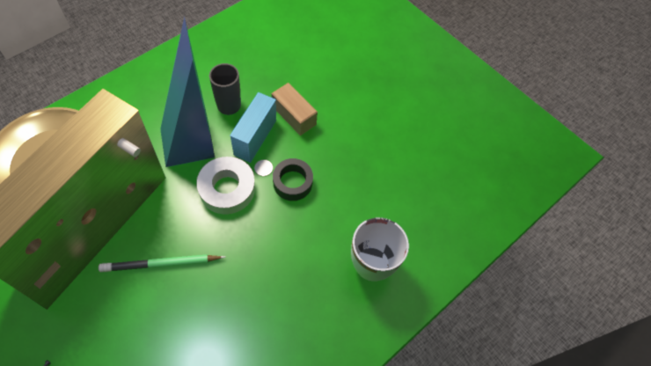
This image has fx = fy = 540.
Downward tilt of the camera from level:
62 deg
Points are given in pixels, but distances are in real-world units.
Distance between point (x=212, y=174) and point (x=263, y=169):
6 cm
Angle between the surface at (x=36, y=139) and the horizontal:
1 deg
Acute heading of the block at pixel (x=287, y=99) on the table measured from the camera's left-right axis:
49 deg
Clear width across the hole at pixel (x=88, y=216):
2 cm
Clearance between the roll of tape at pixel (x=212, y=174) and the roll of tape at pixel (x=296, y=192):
2 cm
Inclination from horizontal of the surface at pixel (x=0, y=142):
35 deg
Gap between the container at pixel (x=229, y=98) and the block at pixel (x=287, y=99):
4 cm
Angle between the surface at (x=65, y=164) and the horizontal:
0 deg
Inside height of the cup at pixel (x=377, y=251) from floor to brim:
6 cm
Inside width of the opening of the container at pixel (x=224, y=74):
3 cm
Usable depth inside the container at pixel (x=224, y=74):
6 cm
